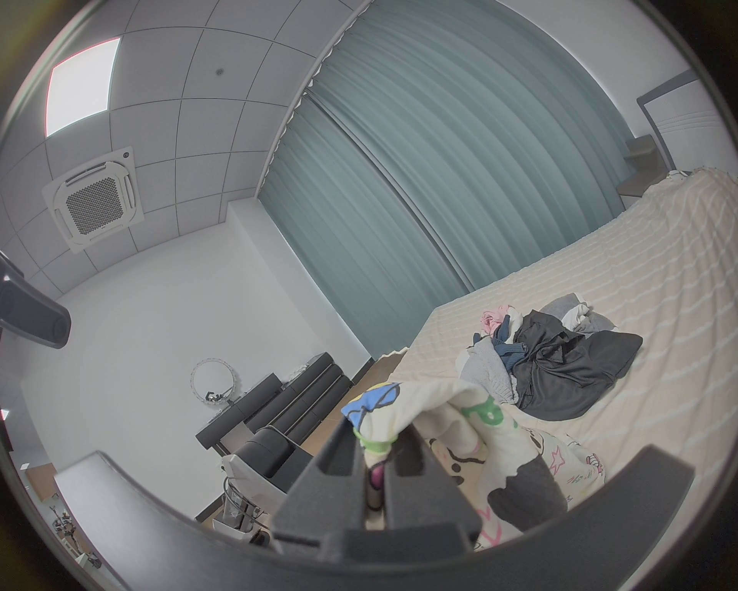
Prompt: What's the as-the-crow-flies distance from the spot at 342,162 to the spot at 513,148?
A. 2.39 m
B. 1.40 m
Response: B

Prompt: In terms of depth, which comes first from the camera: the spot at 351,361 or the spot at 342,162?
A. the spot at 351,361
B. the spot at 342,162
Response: B

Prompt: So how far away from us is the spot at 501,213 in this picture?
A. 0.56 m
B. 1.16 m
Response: B

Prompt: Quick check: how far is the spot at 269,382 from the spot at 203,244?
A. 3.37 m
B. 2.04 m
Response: B

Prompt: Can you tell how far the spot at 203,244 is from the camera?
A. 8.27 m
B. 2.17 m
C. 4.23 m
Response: B

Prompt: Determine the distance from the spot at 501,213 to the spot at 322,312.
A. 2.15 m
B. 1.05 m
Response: A

